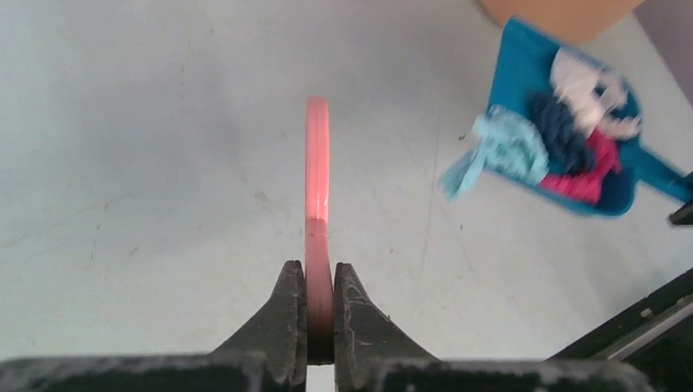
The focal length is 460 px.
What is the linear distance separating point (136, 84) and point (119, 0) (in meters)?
0.098

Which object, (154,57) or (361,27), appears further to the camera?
(361,27)

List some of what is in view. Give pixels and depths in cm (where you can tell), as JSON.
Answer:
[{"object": "teal scrap", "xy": [497, 148], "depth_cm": 28.1}, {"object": "pink brush", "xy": [316, 164]}]

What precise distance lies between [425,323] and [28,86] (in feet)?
1.429

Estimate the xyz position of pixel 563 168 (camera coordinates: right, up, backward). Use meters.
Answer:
(0.139, 0.017, -0.300)

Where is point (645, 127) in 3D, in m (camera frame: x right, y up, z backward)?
(0.388, 0.088, -0.611)

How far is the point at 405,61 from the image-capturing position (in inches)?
21.34

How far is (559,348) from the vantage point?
1.575 ft

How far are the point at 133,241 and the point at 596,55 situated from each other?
24.13 inches

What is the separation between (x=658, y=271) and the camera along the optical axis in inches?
21.39

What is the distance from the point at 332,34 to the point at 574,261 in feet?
1.220

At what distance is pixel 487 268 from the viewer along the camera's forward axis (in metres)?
0.485

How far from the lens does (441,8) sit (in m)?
0.585

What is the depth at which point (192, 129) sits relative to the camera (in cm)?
44.7

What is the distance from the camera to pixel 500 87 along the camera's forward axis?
1.028 ft

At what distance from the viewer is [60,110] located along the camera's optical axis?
0.418 m

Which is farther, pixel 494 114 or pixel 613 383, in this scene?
pixel 494 114
